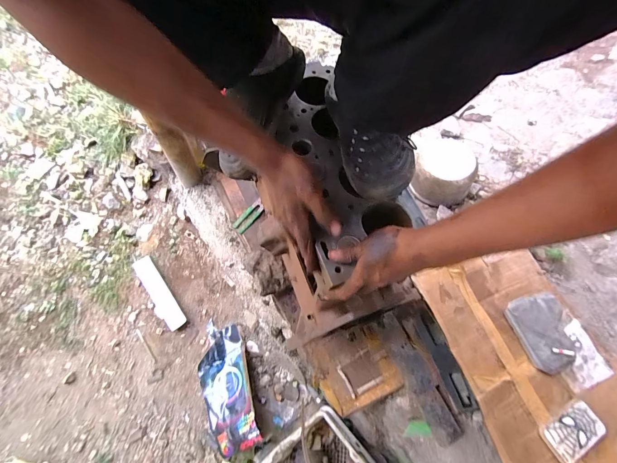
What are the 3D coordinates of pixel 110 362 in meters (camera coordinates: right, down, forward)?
(-0.833, 0.550, 1.241)

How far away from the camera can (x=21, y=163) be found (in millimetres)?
1559

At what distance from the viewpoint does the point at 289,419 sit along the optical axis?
1156 millimetres

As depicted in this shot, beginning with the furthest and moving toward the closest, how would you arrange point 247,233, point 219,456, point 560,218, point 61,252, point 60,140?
point 60,140 → point 61,252 → point 219,456 → point 247,233 → point 560,218

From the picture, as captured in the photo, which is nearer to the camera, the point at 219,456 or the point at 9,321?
the point at 219,456

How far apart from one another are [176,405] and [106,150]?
1258mm

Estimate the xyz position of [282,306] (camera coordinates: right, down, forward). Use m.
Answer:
(-0.080, 0.235, 0.919)

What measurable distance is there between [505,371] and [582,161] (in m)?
0.753

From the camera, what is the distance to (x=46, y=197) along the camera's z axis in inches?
58.21

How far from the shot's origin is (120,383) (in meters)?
1.211

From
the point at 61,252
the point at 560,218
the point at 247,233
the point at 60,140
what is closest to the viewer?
the point at 560,218

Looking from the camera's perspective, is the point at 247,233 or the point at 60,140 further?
the point at 60,140

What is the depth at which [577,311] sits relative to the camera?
0.870 meters

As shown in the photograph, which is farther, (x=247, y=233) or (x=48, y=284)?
(x=48, y=284)

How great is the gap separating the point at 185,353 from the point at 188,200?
2.168ft

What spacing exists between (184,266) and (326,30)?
4.355ft

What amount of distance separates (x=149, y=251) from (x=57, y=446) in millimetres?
792

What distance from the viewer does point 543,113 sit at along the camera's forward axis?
1194 millimetres

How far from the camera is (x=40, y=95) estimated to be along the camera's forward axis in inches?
65.23

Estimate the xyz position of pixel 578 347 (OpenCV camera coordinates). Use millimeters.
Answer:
(760, 326, 830)

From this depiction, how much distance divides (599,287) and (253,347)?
1228 mm

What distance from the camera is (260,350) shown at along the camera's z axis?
4.146 feet

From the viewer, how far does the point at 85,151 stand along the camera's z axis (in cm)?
155.9
